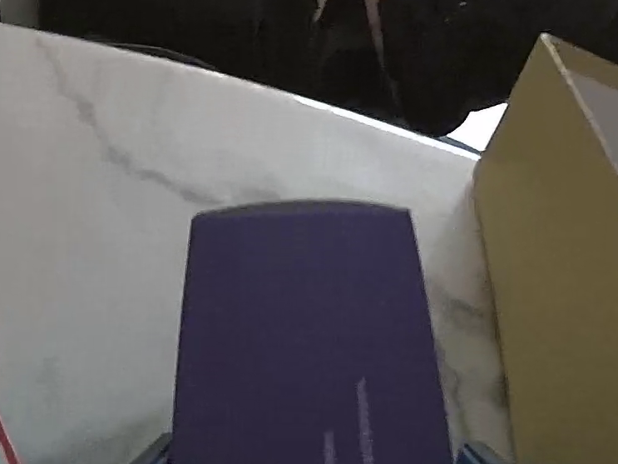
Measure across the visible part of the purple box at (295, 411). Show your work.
Physical span ≈ 5.6 cm
Endpoints: (174, 411), (445, 411)
Span in the image = 445 − 174 = 271 px
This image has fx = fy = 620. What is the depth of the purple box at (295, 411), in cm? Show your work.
Depth = focal length × physical span ÷ span in the image = 620 × 5.6 ÷ 271 = 12.8 cm
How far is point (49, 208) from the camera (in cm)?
27.9
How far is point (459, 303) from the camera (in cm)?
31.6
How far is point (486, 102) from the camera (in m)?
0.860
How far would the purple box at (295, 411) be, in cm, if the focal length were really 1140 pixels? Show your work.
Depth = focal length × physical span ÷ span in the image = 1140 × 5.6 ÷ 271 = 23.6 cm
